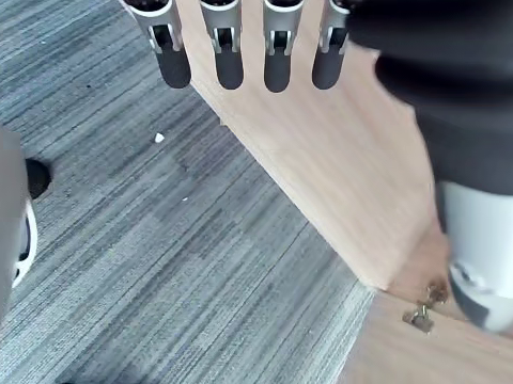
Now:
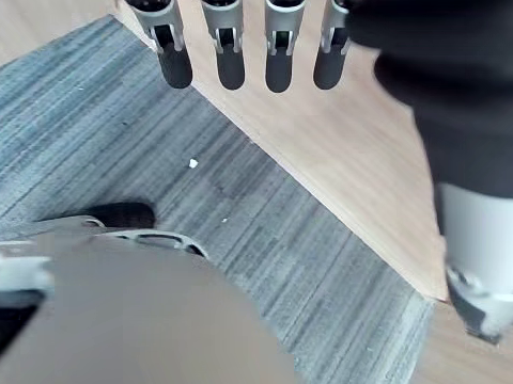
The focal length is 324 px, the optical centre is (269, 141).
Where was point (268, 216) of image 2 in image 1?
[230, 199]
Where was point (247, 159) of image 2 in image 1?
[215, 140]
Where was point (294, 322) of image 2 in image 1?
[243, 303]
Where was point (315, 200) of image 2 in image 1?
[278, 187]
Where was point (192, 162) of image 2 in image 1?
[158, 137]
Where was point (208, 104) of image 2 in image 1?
hidden
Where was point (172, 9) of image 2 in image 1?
on the gripper
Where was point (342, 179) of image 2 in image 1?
[306, 170]
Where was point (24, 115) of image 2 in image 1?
out of view
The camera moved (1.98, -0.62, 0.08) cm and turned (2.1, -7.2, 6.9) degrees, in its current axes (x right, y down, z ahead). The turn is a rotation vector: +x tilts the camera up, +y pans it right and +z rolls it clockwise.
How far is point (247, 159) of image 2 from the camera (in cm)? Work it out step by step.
Same point in image 1: (215, 140)
Lens distortion: small
With the camera's turn undone = (215, 140) rotated by (-2.1, 7.2, -6.9) degrees = (257, 156)
Disparity in x = 257 − 247 = 10 px
Pixels from centre = 257 − 269 = -12 px
Depth = (focal length × move right − pixels from centre × move ahead) / disparity = (324 × 1.98 − (-12) × 0.08) / 10 = (641.52 − (-0.96)) / 10 = 642.48 / 10 = 64.2 cm
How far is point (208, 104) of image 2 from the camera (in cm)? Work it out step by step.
Same point in image 1: hidden, so can't triangulate
Depth by eye ≈ 64.2 cm
